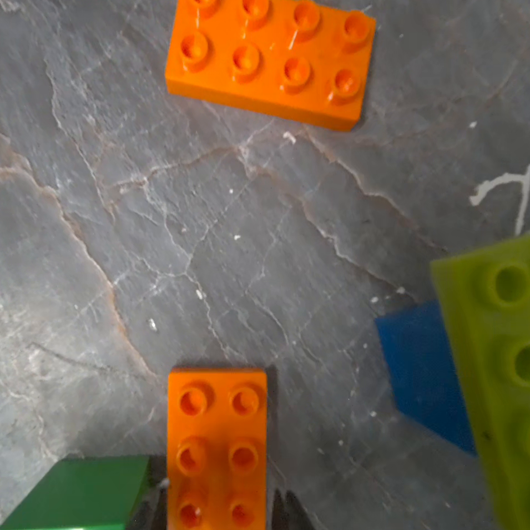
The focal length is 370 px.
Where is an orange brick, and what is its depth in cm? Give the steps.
Location: (268, 54)
Endpoints: (173, 30), (367, 74)
Apparent size = sqrt((367 - 173)^2 + (74 - 30)^2) = 199 px
Physical size ≈ 6.2 cm
Depth = focal length * physical size / apparent size = 370 * 6.2 / 199 = 11.5 cm
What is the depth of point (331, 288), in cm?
12.8
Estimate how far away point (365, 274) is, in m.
0.128
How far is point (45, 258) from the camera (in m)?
0.124
